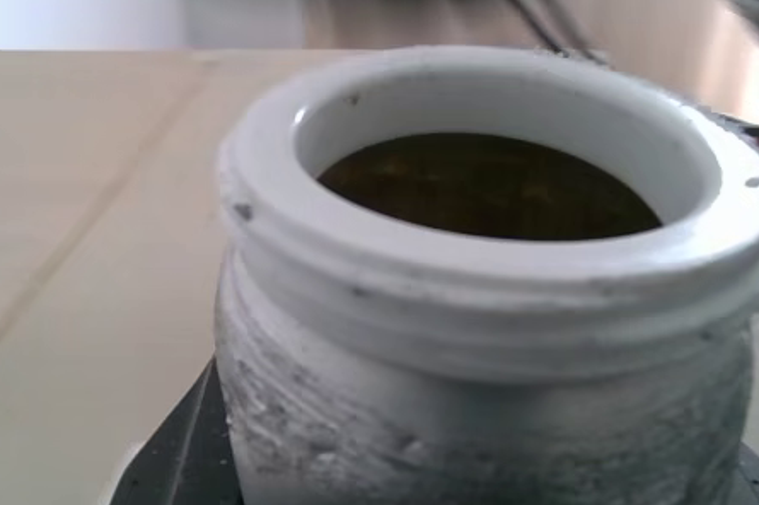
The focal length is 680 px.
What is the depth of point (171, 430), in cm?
7.0
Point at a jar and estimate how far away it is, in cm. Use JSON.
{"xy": [430, 418], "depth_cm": 5.2}
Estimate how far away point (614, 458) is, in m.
0.053
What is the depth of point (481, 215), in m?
0.073
